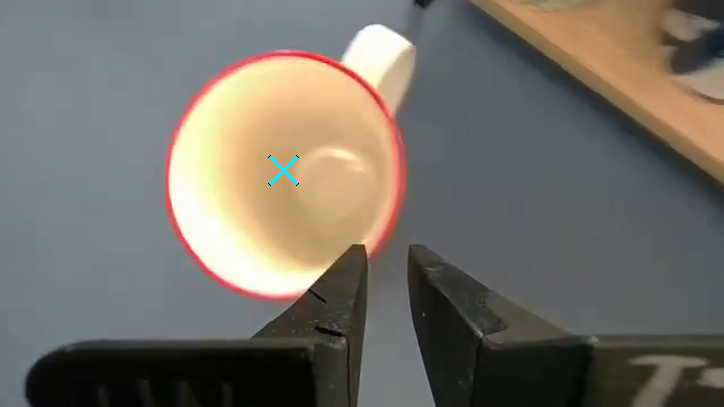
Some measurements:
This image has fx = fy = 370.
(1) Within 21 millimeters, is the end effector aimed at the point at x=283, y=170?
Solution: nope
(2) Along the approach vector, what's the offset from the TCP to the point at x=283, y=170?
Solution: 75 millimeters
